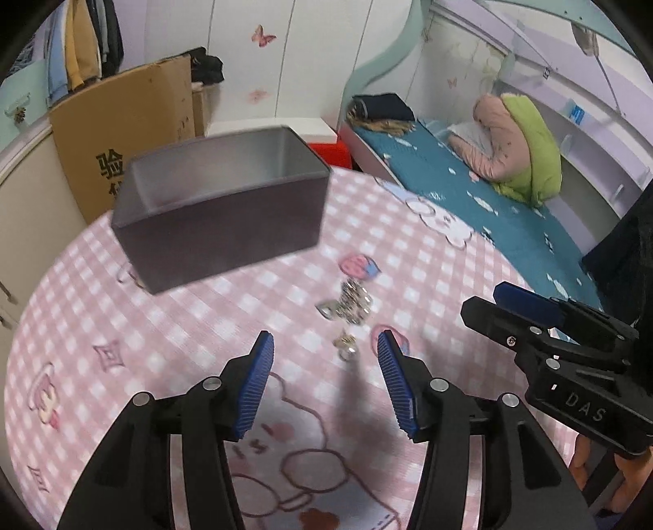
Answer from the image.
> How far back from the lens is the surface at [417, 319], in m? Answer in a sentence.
The surface at [417, 319] appears at a camera distance of 0.177m.
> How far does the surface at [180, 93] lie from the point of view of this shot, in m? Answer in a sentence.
From where the picture was taken, the surface at [180, 93] is about 0.540m away.
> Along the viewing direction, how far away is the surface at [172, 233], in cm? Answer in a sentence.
The surface at [172, 233] is at a depth of 12.6cm.
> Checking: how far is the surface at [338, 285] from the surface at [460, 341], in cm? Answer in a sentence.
Taking depth into account, the surface at [338, 285] and the surface at [460, 341] are 10.5cm apart.
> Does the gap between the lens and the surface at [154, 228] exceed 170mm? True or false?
False
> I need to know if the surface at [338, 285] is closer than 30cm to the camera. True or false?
True
